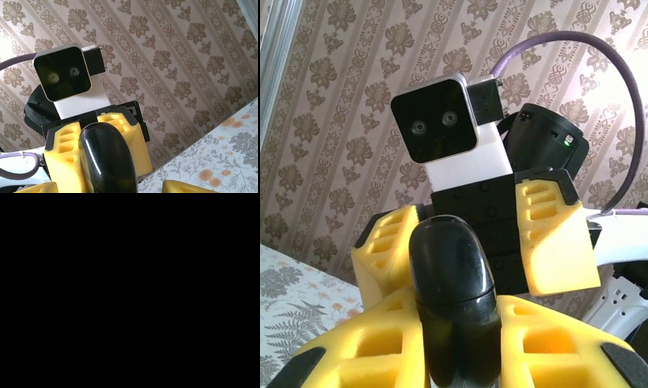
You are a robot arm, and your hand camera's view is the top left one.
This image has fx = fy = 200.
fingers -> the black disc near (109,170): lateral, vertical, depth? left by 0.1 centimeters / up by 1.3 centimeters / back by 0.1 centimeters
